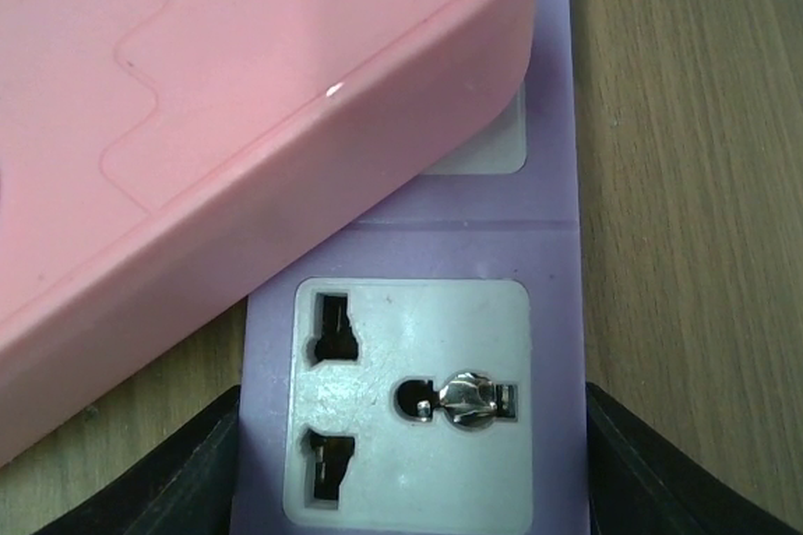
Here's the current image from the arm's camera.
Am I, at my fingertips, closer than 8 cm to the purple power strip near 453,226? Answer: Yes.
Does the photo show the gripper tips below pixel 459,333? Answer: Yes.
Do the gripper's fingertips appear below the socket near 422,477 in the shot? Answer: No.
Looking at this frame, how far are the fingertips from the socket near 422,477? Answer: About 19 mm.
